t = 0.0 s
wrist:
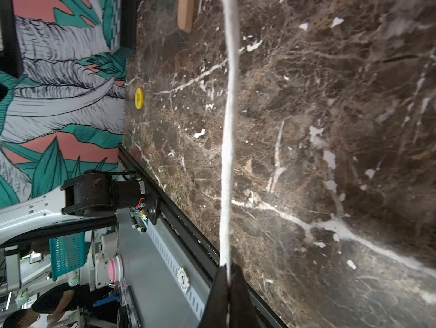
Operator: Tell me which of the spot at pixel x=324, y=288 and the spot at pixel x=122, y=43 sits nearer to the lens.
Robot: the spot at pixel x=324, y=288
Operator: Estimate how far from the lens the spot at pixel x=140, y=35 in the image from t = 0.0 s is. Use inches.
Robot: approx. 19.5 in
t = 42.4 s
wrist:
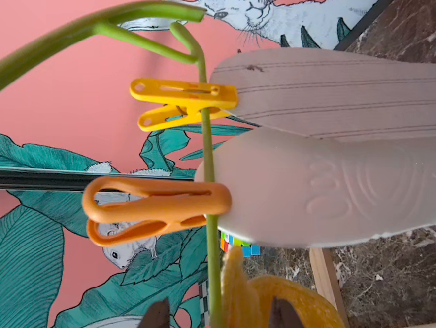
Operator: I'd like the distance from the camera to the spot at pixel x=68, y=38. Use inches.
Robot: approx. 4.4 in
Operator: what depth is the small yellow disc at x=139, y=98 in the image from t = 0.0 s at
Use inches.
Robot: approx. 19.7 in
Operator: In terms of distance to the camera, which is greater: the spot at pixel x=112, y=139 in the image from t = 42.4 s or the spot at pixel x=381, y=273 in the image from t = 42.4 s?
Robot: the spot at pixel x=112, y=139 in the image from t = 42.4 s
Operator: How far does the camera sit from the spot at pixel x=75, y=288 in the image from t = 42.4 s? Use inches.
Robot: approx. 28.3 in
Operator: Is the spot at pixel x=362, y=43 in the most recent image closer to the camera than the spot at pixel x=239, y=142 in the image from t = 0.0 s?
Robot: no
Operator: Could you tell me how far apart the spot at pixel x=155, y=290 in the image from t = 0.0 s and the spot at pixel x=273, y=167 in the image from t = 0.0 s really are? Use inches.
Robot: approx. 16.9 in
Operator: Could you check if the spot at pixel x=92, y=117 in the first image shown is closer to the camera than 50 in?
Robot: yes
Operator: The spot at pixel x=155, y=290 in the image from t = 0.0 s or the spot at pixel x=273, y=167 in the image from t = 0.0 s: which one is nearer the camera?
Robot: the spot at pixel x=273, y=167 in the image from t = 0.0 s
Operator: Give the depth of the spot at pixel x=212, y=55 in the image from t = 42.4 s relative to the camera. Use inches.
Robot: approx. 18.7 in
